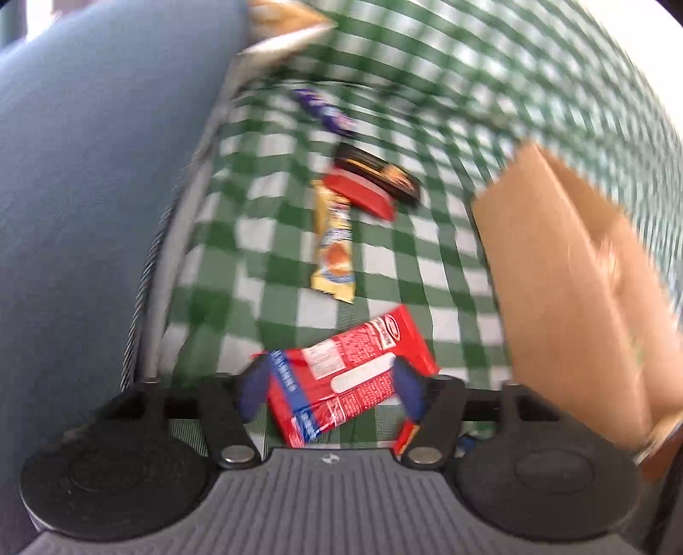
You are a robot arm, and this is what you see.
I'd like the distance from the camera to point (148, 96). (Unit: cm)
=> It's about 12.9cm away.
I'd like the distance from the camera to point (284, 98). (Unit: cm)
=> About 37.3cm from the camera.
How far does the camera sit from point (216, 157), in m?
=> Maybe 0.272m.
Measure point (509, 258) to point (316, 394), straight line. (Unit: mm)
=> About 254mm.
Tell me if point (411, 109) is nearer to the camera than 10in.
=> No.
